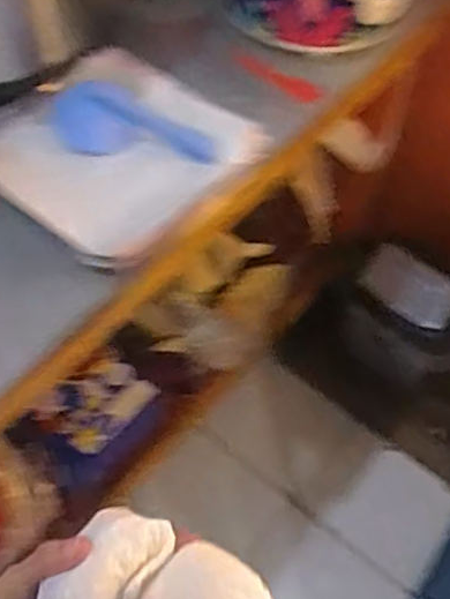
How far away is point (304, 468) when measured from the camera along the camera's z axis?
1.598 metres

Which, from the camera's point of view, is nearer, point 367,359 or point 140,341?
point 140,341

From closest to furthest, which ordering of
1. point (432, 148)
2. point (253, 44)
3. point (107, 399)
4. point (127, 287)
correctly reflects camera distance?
point (127, 287) < point (253, 44) < point (107, 399) < point (432, 148)

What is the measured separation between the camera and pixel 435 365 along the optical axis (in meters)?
1.528

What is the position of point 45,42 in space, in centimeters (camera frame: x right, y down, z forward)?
(-23.2, -33.6, 93.6)

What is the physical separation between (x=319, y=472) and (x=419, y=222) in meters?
0.599

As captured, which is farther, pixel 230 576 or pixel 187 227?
pixel 187 227

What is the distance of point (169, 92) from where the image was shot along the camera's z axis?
886mm

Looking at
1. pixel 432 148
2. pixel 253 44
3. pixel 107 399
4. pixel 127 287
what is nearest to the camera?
pixel 127 287

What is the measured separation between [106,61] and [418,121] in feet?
2.433

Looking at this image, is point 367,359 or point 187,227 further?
point 367,359

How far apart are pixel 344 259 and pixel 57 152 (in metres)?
0.715

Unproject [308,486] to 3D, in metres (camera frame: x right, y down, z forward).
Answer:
(0.186, 0.409, 1.589)

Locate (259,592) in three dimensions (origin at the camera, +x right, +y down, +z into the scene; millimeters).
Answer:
(20, 163, 408)

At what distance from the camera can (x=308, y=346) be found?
1549mm

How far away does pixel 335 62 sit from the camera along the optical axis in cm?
100.8

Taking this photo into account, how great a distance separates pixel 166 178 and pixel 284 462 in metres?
0.930

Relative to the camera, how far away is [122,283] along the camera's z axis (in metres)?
0.814

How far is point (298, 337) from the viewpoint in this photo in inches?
60.94

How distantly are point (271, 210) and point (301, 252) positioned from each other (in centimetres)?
11.5

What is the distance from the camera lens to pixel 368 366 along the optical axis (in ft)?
5.088

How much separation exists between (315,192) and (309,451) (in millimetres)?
620

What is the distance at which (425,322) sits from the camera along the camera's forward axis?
1.355 m
